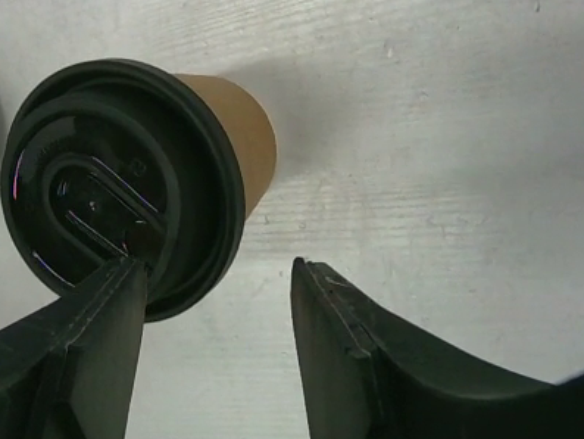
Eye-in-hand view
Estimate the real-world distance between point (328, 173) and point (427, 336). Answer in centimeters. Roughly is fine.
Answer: Around 16 cm
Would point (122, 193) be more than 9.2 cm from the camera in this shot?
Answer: Yep
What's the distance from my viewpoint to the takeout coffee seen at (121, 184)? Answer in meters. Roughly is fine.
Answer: Around 0.17 m
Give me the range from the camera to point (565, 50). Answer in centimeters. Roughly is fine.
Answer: Around 22 cm
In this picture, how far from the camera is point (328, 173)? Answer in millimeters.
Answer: Around 257 mm
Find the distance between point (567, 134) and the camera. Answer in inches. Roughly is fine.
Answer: Around 9 in
